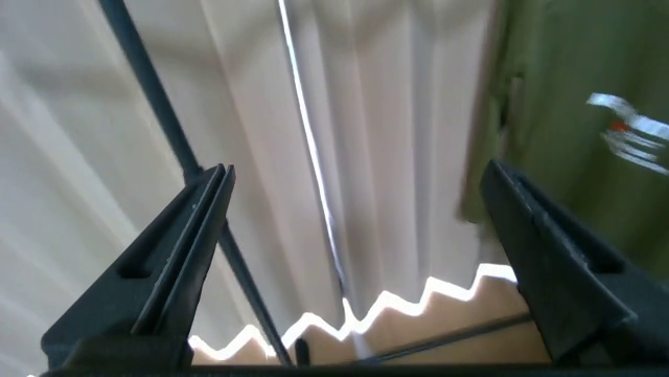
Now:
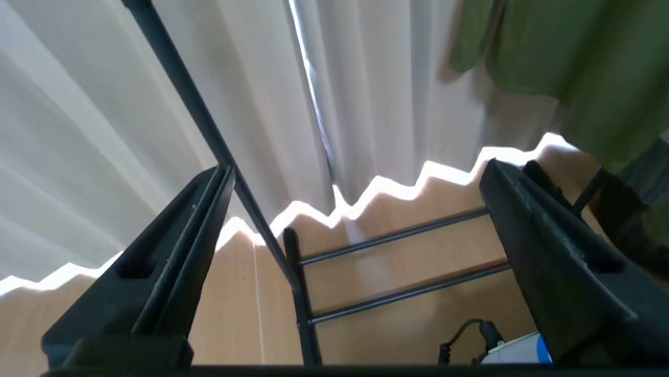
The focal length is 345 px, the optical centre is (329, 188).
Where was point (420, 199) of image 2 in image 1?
[425, 315]
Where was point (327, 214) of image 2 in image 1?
[337, 328]
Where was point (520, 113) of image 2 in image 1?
hidden
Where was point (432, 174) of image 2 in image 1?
[435, 289]
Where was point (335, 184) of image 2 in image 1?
[344, 298]
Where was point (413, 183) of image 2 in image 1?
[418, 300]
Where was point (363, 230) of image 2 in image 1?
[371, 345]
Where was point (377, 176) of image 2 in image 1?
[384, 291]
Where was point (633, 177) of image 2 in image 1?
hidden
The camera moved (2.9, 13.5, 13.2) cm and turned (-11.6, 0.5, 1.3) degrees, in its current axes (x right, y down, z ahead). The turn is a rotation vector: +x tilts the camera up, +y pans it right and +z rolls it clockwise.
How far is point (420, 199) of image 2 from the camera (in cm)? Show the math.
In image 1: (425, 315)
Lens distortion: small
Corrected for the turn = (425, 315) rotated by (11.6, -0.5, -1.3) degrees = (419, 238)
Parallax in y = 238 − 199 = 39 px
Pixels from centre = 238 − 188 = 50 px
Depth = (focal length × move down − pixels from centre × move ahead) / parallax = (345 × 13.5 − 50 × 13.2) / 39 = (4657.5 − 660) / 39 = 3997.5 / 39 = 102.5 cm
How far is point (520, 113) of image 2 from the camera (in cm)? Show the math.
In image 1: hidden, so can't triangulate
Estimated depth ≈ 88.2 cm
